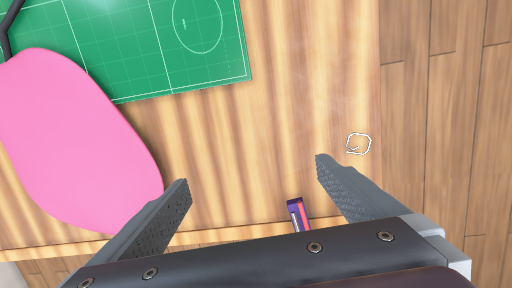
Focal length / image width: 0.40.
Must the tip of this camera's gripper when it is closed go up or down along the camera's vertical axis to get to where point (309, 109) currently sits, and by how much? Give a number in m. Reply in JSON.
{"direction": "up", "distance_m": 0.087}

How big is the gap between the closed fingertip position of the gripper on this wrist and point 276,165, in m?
0.196

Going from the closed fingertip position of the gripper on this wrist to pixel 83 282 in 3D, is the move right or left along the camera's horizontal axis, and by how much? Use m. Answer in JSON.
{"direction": "left", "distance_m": 0.050}

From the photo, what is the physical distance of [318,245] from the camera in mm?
63

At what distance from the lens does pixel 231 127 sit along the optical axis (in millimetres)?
362

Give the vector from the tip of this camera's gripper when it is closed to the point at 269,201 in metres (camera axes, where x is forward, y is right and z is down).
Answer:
(0.212, 0.028, 0.077)

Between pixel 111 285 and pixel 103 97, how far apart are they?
36.2cm

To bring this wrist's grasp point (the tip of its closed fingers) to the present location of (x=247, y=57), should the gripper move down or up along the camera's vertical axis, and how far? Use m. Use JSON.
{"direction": "up", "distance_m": 0.162}

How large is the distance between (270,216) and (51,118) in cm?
41.1

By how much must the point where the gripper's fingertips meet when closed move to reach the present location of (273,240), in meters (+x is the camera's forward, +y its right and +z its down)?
(-0.114, 0.009, 0.001)

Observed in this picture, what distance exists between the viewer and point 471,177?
1.103m

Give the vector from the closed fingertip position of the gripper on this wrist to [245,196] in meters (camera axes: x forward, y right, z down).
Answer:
(0.212, -0.016, 0.068)

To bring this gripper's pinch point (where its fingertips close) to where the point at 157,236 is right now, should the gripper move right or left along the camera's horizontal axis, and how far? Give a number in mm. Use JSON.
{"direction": "left", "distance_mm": 55}

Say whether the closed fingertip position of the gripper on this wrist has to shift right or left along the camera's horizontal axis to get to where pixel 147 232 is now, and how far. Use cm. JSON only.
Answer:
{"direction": "left", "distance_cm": 5.6}

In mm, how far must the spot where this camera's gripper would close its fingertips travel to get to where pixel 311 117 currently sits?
204

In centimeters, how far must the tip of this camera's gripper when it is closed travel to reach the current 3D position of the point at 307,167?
21.1

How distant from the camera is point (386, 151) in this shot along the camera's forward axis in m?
1.098

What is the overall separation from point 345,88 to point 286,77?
0.308 ft

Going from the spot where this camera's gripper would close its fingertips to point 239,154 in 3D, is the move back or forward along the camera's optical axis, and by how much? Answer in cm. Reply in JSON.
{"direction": "forward", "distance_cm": 19.1}

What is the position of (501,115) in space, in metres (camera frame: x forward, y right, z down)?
(1.012, 1.173, -0.136)
